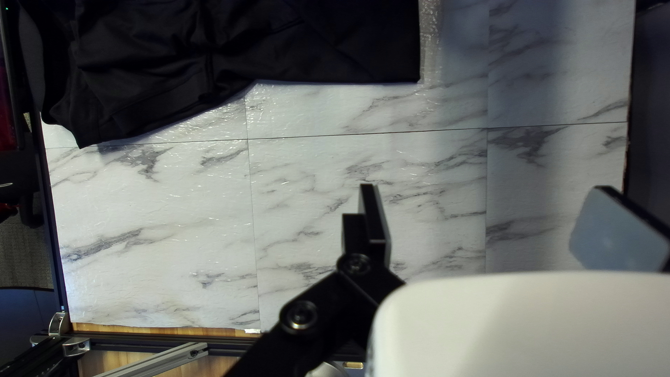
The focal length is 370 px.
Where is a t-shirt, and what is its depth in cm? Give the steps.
Location: (280, 45)
Edges: (46, 73), (419, 73)
Size in the image = 419 − 46 = 373 px
Real size ≈ 48.6 cm
Depth = focal length × real size / size in the image = 370 × 48.6 / 373 = 48.2 cm
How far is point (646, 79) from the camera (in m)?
0.42
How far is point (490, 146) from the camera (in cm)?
45.4
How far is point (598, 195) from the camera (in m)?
0.14
